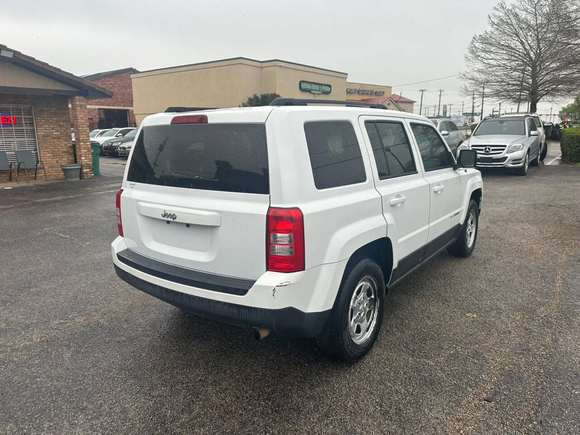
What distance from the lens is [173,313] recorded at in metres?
4.14

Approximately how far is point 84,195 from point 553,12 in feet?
93.5

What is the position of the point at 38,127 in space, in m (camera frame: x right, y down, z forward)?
(-8.30, -2.97, 14.31)

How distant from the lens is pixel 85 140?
14875 mm

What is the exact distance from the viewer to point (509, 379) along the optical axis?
3.04m

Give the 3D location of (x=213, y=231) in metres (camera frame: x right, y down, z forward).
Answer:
(-0.50, 0.09, 2.86)

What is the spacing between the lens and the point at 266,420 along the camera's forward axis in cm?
265

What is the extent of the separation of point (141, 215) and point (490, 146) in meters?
12.7

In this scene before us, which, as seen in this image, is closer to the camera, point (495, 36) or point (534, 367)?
point (534, 367)

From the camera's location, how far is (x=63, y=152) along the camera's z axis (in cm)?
1507

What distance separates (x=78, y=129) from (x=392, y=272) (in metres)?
14.0

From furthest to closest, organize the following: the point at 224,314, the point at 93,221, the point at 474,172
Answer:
1. the point at 93,221
2. the point at 474,172
3. the point at 224,314

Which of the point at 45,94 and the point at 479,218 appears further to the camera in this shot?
the point at 45,94

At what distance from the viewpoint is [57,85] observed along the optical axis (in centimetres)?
1356

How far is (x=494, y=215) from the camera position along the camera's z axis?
27.3 feet

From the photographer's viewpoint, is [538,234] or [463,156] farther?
[538,234]

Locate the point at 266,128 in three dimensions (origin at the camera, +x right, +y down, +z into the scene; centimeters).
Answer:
(-15, -55, 270)

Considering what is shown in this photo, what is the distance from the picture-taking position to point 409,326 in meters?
3.83

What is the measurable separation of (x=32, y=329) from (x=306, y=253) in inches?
109

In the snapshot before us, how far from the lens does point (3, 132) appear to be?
1375 cm

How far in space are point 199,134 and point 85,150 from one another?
13642 mm

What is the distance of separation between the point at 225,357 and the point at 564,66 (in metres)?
26.0

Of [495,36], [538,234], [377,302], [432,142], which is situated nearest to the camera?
[377,302]
